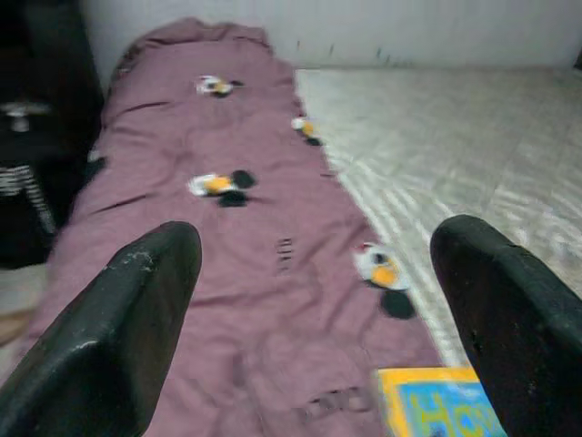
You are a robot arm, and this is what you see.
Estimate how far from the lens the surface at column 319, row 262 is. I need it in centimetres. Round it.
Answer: 53 cm.
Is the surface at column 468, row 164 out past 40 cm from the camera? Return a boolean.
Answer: True
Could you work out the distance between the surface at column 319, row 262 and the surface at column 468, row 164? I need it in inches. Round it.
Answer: 20 in.
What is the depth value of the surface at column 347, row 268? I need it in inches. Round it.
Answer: 21 in.
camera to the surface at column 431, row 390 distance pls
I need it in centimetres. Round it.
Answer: 38 cm.
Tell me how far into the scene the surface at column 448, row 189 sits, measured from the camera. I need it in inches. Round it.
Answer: 29 in.
